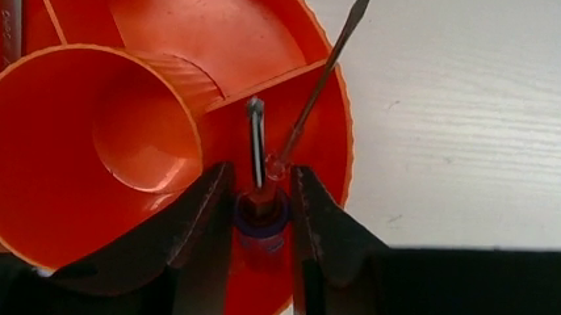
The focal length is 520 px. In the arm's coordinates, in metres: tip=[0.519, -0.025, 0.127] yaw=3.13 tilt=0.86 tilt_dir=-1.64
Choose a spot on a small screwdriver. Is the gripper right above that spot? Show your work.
Small screwdriver: at (259, 217)
Spot straight below the gripper: (259, 175)
Error right in the picture ~ -0.001 m
Error up in the picture ~ -0.011 m
Picture right, in the arm's axes = (cos(yaw), sin(yaw)) = (cos(3.13), sin(3.13)) = (-1.000, 0.012)
Picture up, in the arm's axes = (-sin(yaw), cos(yaw)) = (-0.012, -1.000)
Move = error right * picture right + error up * picture up = -0.001 * (-1.000, 0.012) + (-0.011) * (-0.012, -1.000) = (0.001, 0.011) m
Goal = tip + move = (0.519, -0.025) + (0.001, 0.011) = (0.520, -0.014) m
Length of the move = sqrt(0.001**2 + 0.011**2) = 0.011 m
Lined up (within 0.02 m)? 0.011 < 0.02, so yes
